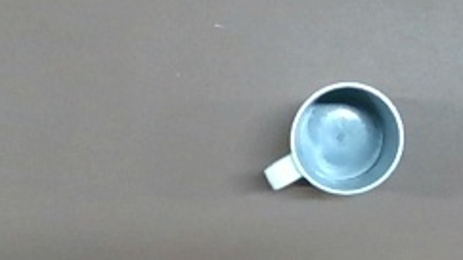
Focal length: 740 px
**Question:** Any idea how wide the cup at (x=349, y=134) is? Answer in a sentence.
**Answer:** To fit around the cup at (x=349, y=134), the fingers should spread 3.4 inches.

**Question:** Find the depth of the cup at (x=349, y=134). Answer in a sentence.
**Answer:** The cup at (x=349, y=134) lies at roughly 24.1 inches from the camera.

